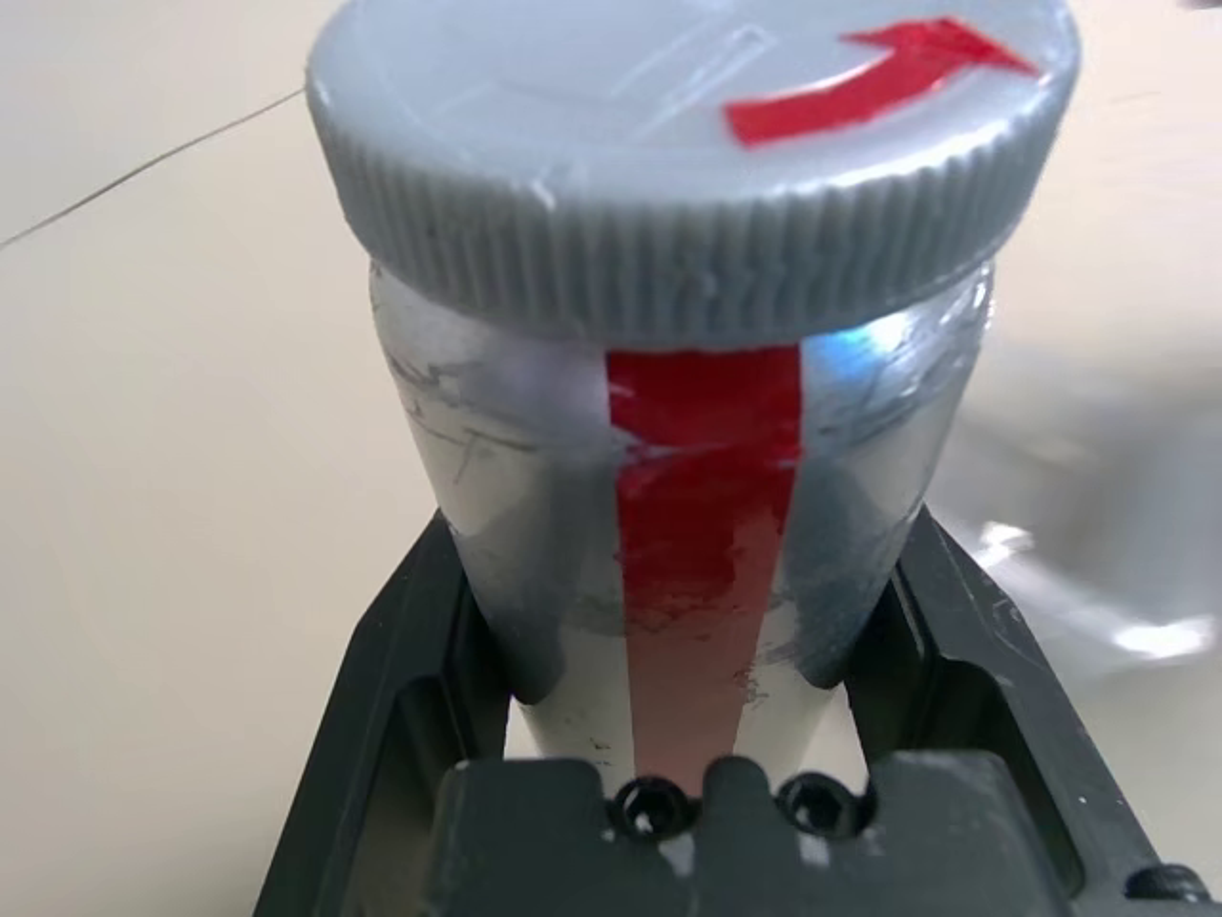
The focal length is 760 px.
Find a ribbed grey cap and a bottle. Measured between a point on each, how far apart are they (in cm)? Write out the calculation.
Ribbed grey cap: pixel (625, 172), depth ≈ 4.4 cm
Bottle: pixel (680, 239), depth ≈ 4.5 cm
Difference across the image ≈ 0.5 cm
Depth difference = 4.5 − 4.4 = 0.1 cm
Total distance = √(difference across the image² + depth difference²) = √(0.5² + 0.1²) = 0.5 cm
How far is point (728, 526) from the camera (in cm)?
6.2
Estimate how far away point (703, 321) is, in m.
0.048
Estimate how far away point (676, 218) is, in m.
0.044
